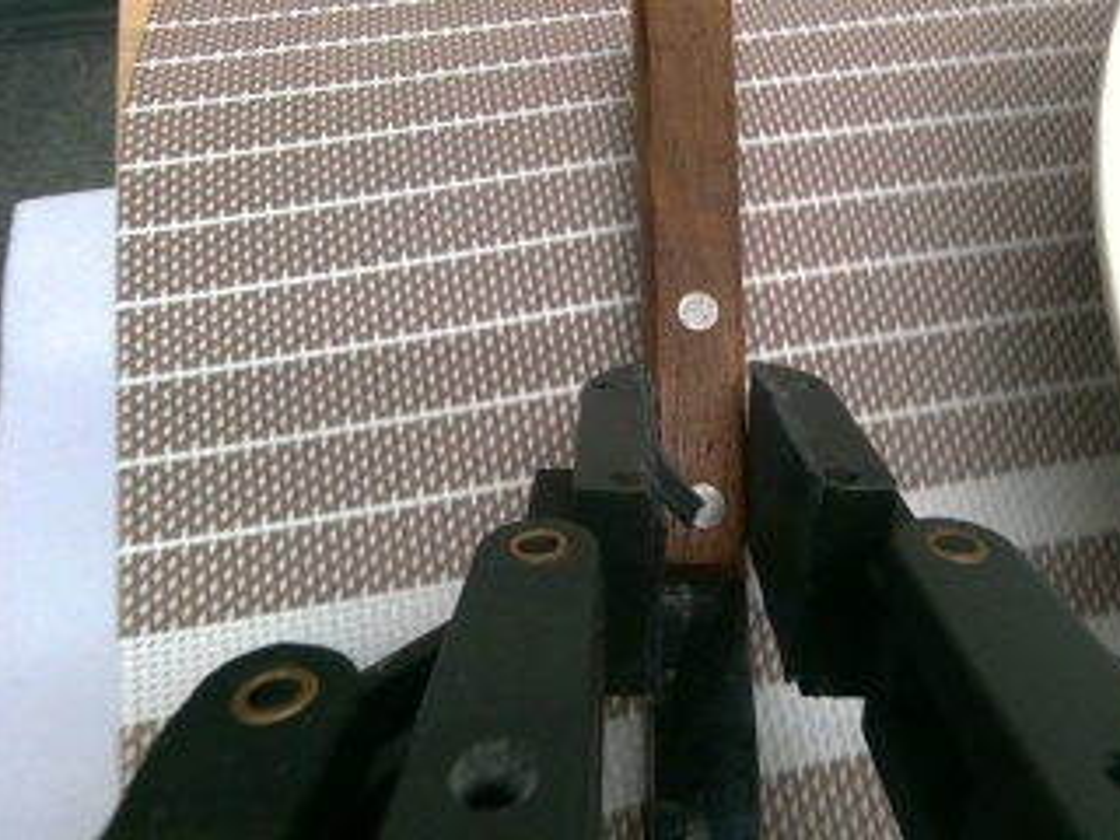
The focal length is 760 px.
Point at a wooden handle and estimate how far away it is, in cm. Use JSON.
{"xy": [698, 78], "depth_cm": 10.8}
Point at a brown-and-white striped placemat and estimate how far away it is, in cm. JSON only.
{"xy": [379, 225], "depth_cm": 12.8}
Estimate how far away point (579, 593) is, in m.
0.066
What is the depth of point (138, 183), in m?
0.129
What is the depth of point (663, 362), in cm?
10.1
